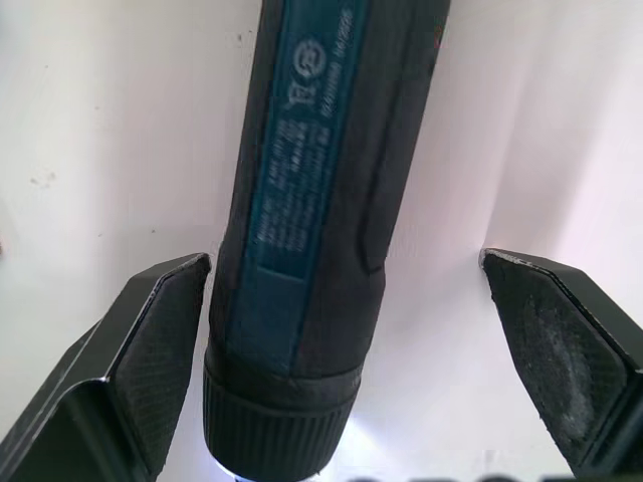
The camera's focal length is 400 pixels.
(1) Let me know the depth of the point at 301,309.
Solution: Looks like 3.0 inches.
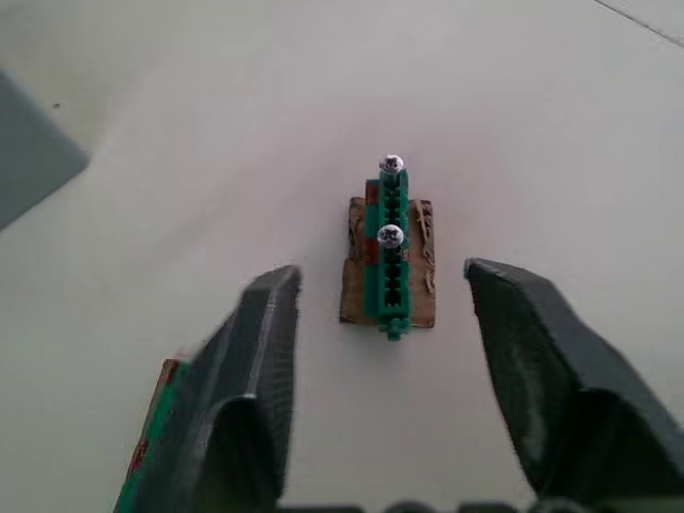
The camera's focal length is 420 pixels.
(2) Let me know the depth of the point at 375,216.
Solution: Looks like 5.1 inches.
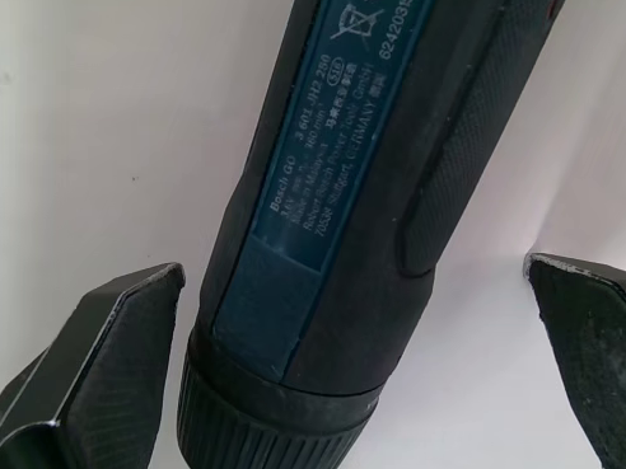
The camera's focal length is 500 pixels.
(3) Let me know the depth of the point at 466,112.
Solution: Looks like 2.7 inches.
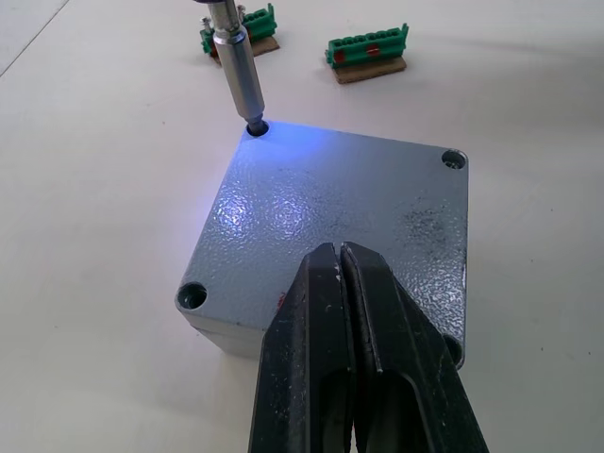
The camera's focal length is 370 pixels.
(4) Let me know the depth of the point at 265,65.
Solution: Looks like 8.2 inches.
